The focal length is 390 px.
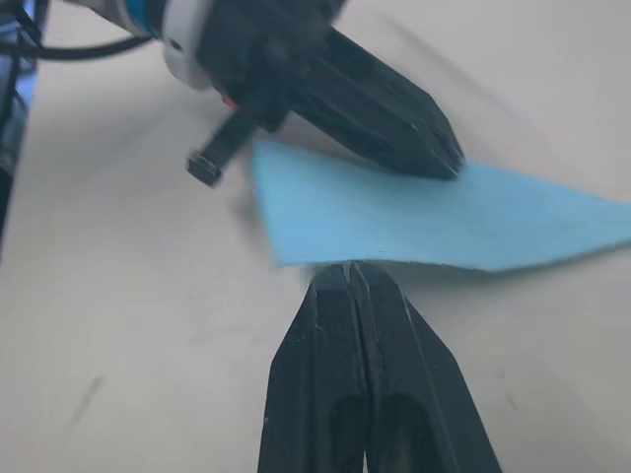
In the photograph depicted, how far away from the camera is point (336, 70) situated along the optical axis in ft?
0.451

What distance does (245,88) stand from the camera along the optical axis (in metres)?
0.139

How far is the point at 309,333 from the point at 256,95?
101mm

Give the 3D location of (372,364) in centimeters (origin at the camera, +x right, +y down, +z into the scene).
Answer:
(0.9, 2.1, 6.1)

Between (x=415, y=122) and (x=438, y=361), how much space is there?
0.096m

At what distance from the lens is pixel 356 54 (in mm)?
143

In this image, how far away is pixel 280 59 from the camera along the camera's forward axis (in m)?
0.130

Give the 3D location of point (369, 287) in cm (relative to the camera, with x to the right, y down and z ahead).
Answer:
(1.0, 1.0, 7.5)

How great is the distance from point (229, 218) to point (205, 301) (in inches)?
1.46

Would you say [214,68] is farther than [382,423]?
Yes

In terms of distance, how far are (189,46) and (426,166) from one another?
94 millimetres

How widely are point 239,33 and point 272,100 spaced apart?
2.5 cm

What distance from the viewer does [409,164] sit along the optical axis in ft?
0.480

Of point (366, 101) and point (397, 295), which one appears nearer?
point (397, 295)

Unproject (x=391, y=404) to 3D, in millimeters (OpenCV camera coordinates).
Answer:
(11, 25, 57)

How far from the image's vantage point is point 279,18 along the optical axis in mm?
122

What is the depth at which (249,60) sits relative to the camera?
0.431 feet

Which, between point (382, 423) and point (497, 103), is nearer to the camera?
point (382, 423)

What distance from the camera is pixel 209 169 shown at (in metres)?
0.136

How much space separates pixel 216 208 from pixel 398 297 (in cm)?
11.1

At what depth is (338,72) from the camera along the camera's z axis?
137 mm
